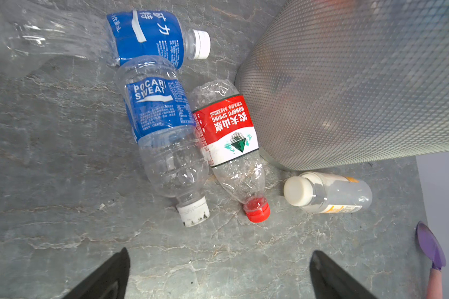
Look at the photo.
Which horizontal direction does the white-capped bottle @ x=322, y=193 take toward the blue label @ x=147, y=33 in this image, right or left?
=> Left
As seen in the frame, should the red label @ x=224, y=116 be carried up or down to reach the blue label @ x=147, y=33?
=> Up
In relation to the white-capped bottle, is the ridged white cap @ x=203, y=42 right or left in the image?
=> Left
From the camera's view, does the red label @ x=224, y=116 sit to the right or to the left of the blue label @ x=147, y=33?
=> Right
